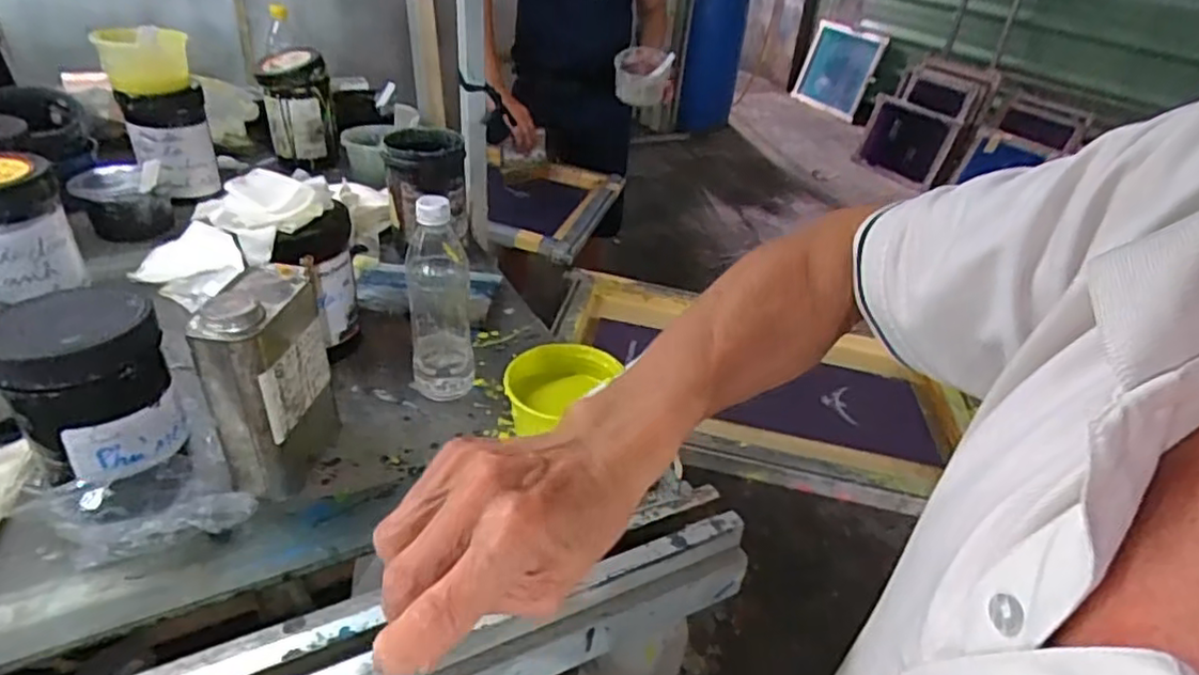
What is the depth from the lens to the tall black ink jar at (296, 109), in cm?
114.7
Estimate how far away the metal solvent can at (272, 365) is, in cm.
57.9
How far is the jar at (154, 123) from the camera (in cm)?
99.7
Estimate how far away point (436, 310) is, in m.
0.64
